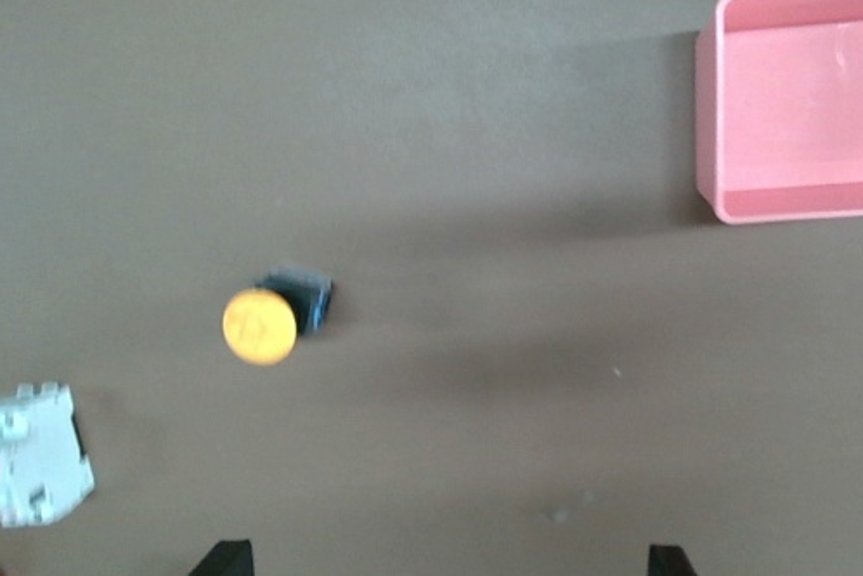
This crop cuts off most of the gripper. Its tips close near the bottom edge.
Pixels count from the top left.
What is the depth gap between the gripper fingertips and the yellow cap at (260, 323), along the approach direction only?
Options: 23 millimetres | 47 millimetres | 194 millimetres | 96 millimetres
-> 194 millimetres
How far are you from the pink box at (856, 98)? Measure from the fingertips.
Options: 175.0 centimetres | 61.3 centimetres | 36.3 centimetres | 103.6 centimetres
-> 36.3 centimetres
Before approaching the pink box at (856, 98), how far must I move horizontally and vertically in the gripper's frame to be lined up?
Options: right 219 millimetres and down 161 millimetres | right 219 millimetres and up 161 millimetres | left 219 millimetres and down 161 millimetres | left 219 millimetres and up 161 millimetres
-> right 219 millimetres and up 161 millimetres
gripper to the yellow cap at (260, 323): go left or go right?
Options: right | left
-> left
